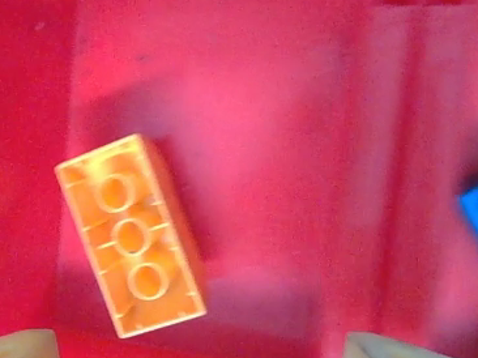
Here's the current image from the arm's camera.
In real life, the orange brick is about 64 mm long.
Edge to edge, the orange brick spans 35 mm.
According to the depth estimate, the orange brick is 177 mm from the camera.
